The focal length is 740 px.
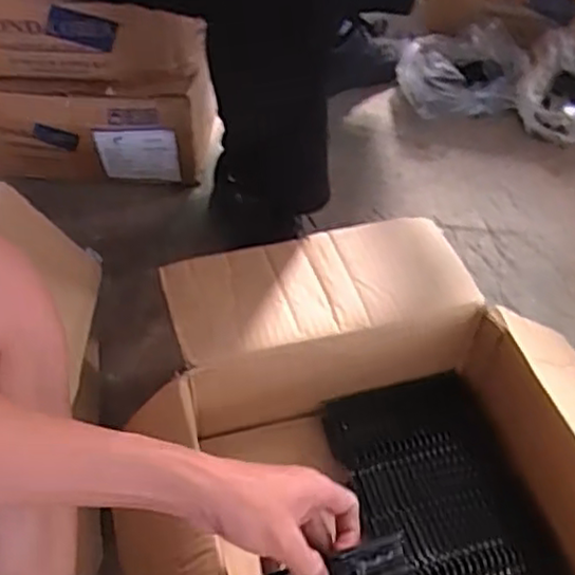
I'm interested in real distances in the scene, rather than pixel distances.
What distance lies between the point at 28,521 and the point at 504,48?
1.011 meters

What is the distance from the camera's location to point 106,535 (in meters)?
0.664

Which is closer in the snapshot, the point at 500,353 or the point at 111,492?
the point at 111,492

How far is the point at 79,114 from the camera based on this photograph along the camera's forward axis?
923 millimetres

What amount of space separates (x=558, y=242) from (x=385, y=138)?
302 mm

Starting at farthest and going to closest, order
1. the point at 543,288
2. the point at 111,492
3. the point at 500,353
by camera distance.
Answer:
the point at 543,288, the point at 500,353, the point at 111,492

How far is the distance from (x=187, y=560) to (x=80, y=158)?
58.3cm

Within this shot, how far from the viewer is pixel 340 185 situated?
1.022 meters

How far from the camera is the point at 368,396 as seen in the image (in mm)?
768

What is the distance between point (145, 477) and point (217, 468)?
5.0 centimetres

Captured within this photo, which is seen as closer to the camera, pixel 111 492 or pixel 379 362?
pixel 111 492

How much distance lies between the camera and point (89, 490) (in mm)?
443

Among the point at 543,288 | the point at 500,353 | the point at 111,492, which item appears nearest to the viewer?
the point at 111,492

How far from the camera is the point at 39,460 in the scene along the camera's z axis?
416mm

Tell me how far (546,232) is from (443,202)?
0.469 feet

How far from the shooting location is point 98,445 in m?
0.438

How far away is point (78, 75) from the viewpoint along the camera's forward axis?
0.941 m

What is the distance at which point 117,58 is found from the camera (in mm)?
937

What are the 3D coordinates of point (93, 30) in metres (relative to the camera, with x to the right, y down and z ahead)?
(-0.224, -0.296, 0.889)

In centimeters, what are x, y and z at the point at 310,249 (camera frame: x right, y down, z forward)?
(2.3, -3.6, 75.4)

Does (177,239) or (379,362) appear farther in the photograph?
(177,239)

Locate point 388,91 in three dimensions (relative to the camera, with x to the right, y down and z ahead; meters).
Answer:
(0.158, -0.302, 1.176)

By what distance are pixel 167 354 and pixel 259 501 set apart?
15.18 inches
